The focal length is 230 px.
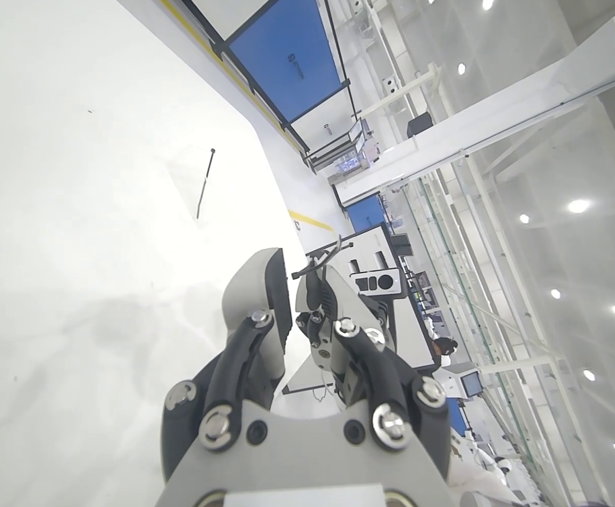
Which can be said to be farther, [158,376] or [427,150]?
[427,150]

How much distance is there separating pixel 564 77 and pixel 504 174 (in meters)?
1.407

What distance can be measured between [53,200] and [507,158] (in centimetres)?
477.4

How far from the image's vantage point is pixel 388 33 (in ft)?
13.533

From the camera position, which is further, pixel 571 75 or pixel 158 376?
pixel 571 75

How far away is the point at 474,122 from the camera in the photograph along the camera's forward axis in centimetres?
275.4

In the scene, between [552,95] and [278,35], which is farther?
[552,95]

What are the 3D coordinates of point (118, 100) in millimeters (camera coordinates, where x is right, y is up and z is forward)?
(-204, 164, 247)

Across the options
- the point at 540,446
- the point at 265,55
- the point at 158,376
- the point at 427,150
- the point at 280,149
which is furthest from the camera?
the point at 540,446

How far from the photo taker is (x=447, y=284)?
4.399 m

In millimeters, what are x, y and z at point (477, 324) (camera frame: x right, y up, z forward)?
(3163, -1338, 4286)

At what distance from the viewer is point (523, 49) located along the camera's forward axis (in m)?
2.778

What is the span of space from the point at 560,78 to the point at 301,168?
275.2 centimetres

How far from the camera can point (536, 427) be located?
3.845m

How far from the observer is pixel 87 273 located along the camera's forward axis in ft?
0.561

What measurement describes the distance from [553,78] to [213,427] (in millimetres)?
3913

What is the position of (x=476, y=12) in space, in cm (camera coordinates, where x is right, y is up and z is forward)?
(223.0, 319.3, 314.5)

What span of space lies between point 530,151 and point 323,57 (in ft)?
10.162

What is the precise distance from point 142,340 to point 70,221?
10.8 centimetres

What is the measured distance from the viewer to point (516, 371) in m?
3.958

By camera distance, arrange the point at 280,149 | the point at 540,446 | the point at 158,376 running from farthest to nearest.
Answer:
the point at 540,446 → the point at 280,149 → the point at 158,376

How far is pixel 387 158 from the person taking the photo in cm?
326.0

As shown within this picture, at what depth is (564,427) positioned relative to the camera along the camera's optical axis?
3.625 meters
